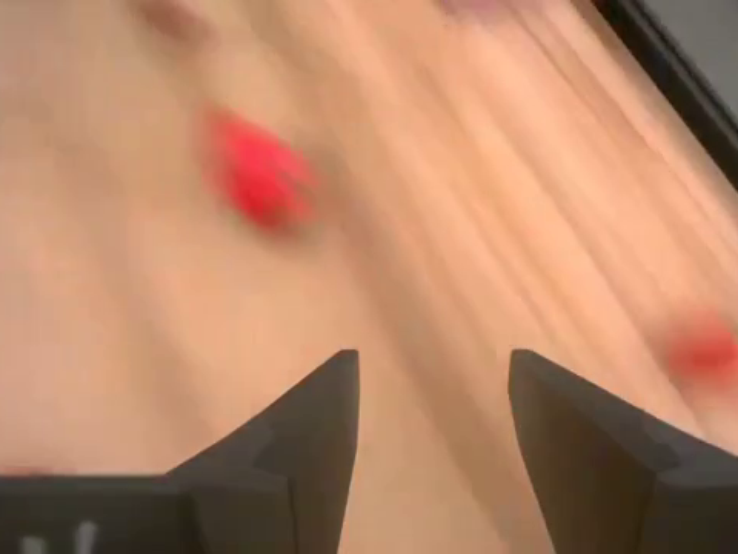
What depth would a depth sensor at the camera report for the spot at pixel x=212, y=327 (mm)? Format: JSON
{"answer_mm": 291}
If I drew a straight line from the spot at pixel x=405, y=382 to the spot at pixel x=212, y=327, how long would it be (mm)? Format: JSON
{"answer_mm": 115}
At what distance from the camera does the spot at pixel x=268, y=216 appear (mm)? Format: JSON
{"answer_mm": 282}
Does the spot at pixel x=285, y=316 or the spot at pixel x=546, y=163 sit farther from the camera? Format: JSON
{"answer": "spot at pixel x=546, y=163"}
What depth does the camera see the spot at pixel x=494, y=328 at (mm)? Format: JSON
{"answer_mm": 301}
Depth of the spot at pixel x=405, y=382 from the viewer (mm)? Format: JSON
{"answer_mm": 288}
Give the depth of the spot at pixel x=171, y=251 relative to the camera. Report lengths in mm. Format: JSON
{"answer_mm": 303}
